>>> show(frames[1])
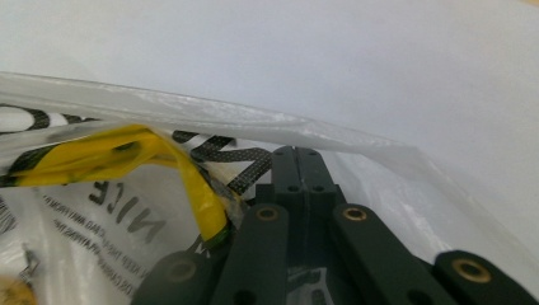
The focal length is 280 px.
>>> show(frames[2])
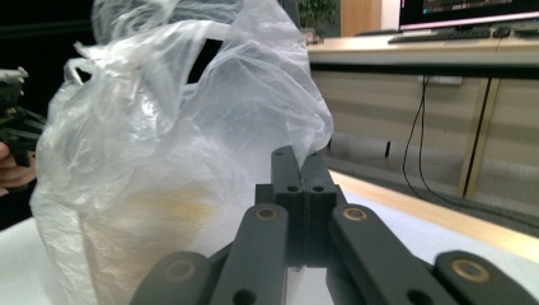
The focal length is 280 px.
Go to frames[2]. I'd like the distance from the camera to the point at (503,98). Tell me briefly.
Depth: 116.6 cm.
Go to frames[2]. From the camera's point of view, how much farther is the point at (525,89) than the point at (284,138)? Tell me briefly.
About 97.9 cm.
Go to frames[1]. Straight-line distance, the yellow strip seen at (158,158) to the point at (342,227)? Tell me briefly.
Estimated: 8.6 cm.
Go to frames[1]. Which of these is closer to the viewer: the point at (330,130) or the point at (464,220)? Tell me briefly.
The point at (464,220) is nearer the lens.
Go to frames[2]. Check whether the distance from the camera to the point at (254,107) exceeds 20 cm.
no
